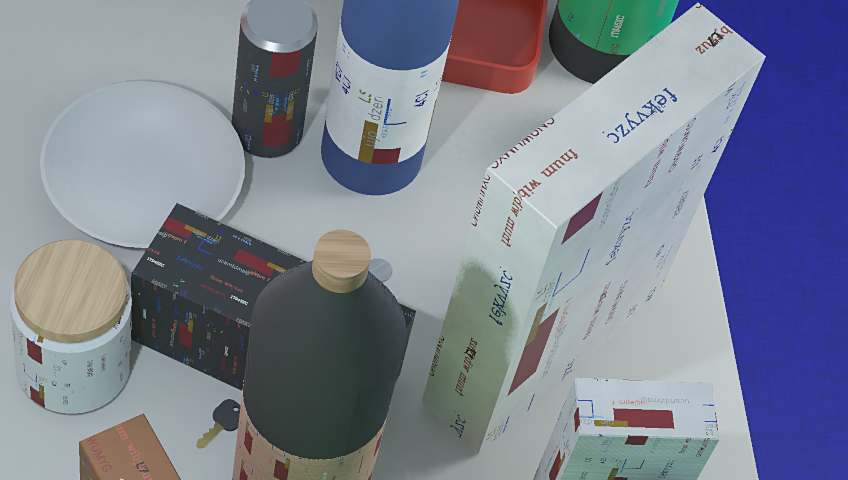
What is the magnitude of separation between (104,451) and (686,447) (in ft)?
1.155

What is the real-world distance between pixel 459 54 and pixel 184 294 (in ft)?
1.165

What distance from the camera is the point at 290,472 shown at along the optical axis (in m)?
1.163

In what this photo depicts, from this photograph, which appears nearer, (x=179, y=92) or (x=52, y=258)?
(x=52, y=258)

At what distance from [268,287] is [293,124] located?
0.329m

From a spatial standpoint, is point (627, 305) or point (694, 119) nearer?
point (694, 119)

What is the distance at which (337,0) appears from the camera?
1.535m

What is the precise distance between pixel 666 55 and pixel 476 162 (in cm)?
31.3

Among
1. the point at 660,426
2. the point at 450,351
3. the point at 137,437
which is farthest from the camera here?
the point at 450,351

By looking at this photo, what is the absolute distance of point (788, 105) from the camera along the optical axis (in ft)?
7.945

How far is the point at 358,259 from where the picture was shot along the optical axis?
103.8 cm

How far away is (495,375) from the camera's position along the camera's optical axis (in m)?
1.252

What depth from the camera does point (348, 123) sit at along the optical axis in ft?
4.527

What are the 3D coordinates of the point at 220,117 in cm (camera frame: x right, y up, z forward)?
(-14.7, 8.9, 142.3)

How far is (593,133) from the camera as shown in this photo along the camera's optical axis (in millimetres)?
1139

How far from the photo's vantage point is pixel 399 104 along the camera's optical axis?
4.421ft

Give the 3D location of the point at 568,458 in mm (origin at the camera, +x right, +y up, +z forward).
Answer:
(89, -134, 1203)
